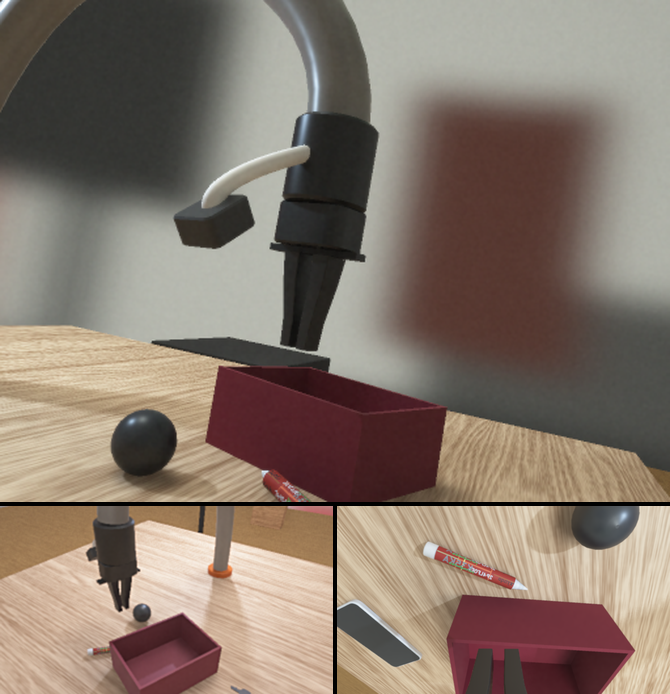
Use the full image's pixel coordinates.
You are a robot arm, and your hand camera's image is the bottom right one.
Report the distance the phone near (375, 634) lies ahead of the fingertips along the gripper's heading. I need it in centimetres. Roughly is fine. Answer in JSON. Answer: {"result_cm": 11}
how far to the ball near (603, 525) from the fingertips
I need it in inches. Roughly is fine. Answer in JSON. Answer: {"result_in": 5}
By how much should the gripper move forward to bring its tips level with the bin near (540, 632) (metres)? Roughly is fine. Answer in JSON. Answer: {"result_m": 0.06}
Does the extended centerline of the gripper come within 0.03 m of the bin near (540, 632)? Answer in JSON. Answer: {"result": false}
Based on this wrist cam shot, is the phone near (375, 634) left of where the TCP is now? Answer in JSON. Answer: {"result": true}
